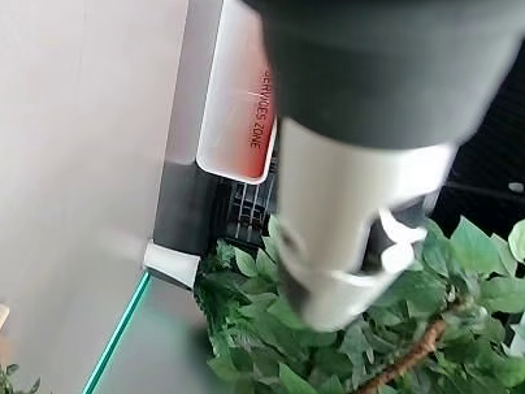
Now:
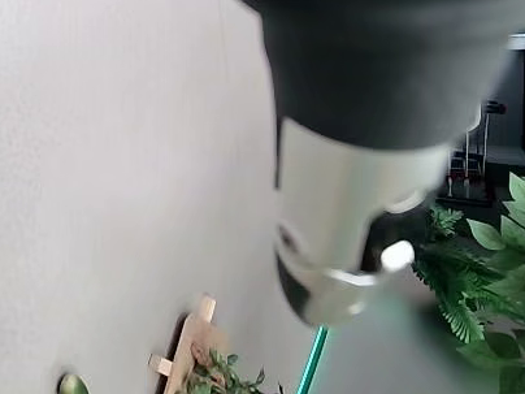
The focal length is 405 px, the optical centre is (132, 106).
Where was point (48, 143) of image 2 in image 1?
out of view
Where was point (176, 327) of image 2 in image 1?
out of view
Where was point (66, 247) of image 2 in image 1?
out of view
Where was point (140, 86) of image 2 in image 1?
out of view
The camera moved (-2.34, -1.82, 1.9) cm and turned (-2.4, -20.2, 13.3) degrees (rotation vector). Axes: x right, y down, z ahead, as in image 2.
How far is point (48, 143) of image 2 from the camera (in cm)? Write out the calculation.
Match in image 1: out of view, so can't triangulate
Estimated depth ≈ 58.5 cm
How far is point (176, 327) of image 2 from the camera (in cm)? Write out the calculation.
Match in image 1: out of view, so can't triangulate
Estimated depth ≈ 83.2 cm
